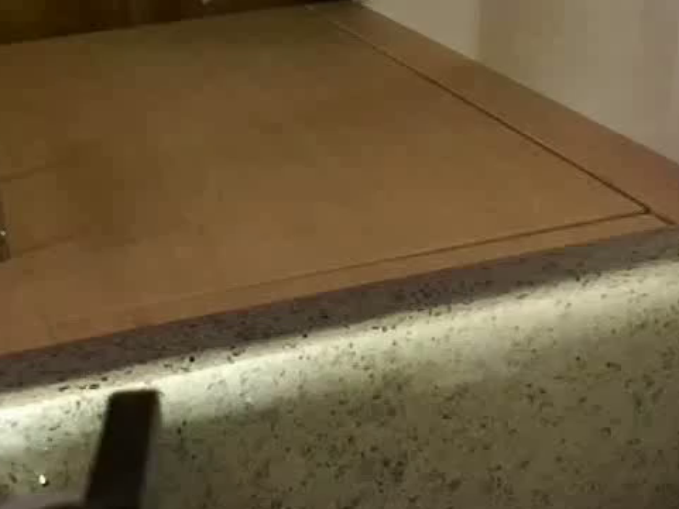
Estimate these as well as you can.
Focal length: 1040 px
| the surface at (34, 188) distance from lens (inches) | 27 |
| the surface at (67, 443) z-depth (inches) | 16 |
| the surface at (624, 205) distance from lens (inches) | 25 |
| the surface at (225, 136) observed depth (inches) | 30 |
